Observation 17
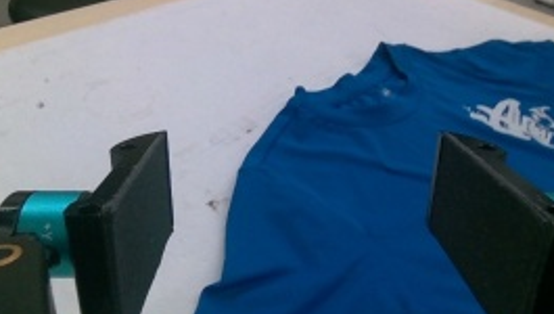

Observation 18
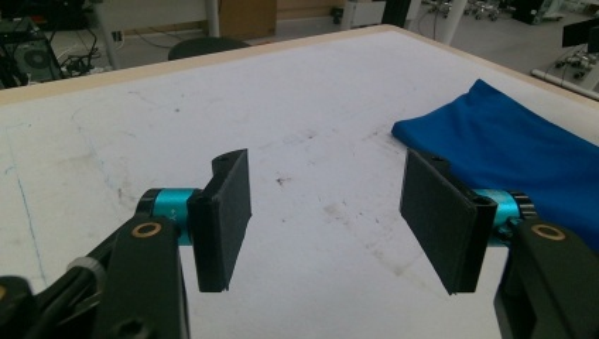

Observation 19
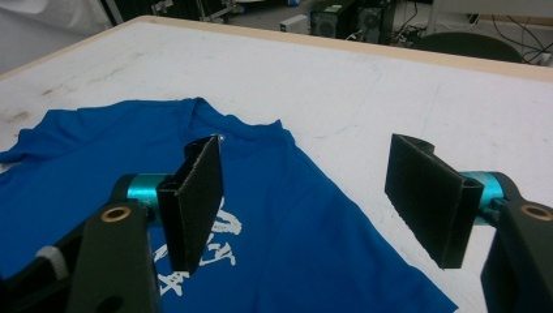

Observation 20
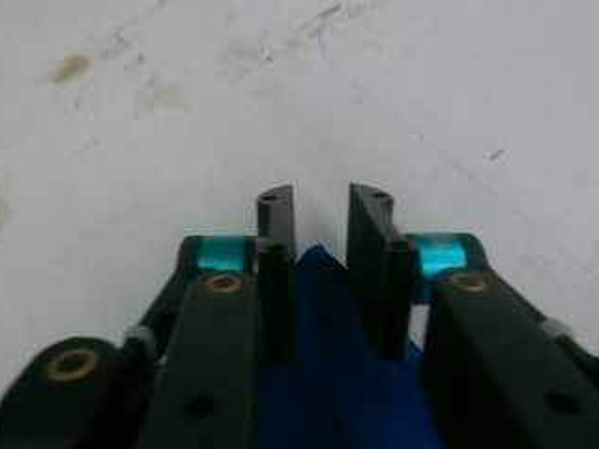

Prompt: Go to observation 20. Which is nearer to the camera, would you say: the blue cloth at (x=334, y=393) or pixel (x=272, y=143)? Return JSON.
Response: {"value": "blue cloth at (x=334, y=393)"}

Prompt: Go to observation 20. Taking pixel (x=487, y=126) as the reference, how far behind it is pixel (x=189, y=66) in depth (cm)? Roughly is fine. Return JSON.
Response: {"value_cm": 2}

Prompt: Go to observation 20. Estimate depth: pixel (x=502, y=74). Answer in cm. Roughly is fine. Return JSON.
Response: {"value_cm": 14}

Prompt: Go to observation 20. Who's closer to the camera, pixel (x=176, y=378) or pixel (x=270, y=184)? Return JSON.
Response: {"value": "pixel (x=176, y=378)"}

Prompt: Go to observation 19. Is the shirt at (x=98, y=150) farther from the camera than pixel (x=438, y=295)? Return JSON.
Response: {"value": true}

